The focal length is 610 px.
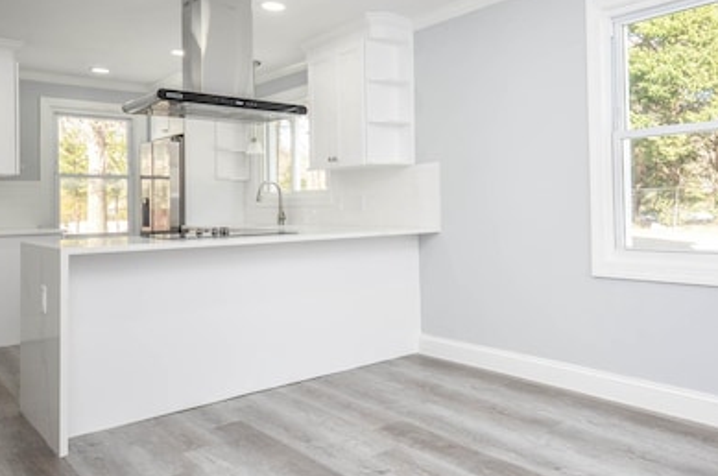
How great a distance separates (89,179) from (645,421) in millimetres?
5929

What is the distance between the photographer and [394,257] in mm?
4470

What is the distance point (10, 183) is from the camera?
20.9 ft

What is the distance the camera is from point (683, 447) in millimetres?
2602

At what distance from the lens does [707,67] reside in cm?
282

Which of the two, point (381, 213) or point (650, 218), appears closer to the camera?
point (650, 218)

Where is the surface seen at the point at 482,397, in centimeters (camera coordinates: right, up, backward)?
(72, -91, -349)

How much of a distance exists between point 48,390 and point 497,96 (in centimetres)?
296

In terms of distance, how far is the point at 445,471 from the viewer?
257 centimetres

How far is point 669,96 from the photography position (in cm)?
300

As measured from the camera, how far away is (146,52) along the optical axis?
5613mm

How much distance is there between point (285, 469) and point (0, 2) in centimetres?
369

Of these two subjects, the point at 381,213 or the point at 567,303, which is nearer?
the point at 567,303

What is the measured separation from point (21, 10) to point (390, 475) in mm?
4053

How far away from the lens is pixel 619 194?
323 centimetres

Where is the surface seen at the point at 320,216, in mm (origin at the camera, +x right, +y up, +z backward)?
(-337, 207, -5758)

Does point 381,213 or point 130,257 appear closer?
point 130,257

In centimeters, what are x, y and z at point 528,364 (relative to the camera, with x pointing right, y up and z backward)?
(107, -79, -375)

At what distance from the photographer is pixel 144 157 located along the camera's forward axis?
6.88 meters

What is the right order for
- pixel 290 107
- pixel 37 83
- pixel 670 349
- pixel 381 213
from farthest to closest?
1. pixel 37 83
2. pixel 381 213
3. pixel 290 107
4. pixel 670 349

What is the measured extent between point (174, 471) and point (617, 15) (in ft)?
10.3

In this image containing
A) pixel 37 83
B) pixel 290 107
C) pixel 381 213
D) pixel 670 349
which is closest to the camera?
pixel 670 349

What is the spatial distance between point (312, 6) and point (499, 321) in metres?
2.54
